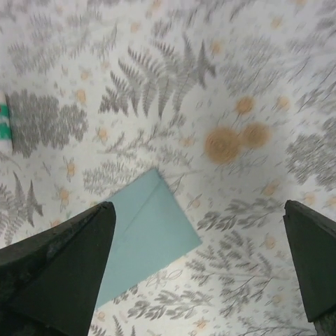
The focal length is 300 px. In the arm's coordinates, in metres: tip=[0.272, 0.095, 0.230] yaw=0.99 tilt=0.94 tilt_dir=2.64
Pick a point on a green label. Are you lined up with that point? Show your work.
Green label: at (1, 126)
Going straight down, the gripper lands at: (222, 197)
Error right in the image ≈ -0.281 m
Error up in the image ≈ 0.092 m
Image right, in the arm's axes = (cos(yaw), sin(yaw)) = (cos(0.99), sin(0.99)) = (0.549, 0.836)
Image up, in the arm's axes = (-sin(yaw), cos(yaw)) = (-0.836, 0.549)
Move = error right * image right + error up * image up = -0.281 * (0.549, 0.836) + 0.092 * (-0.836, 0.549) = (-0.231, -0.184) m
Goal = tip + move = (0.272, 0.095) + (-0.231, -0.184) = (0.041, -0.089) m
Distance to move = sqrt((-0.231)^2 + (-0.184)^2) = 0.295 m
Lined up (within 0.02 m)? 0.295 >= 0.02, so no
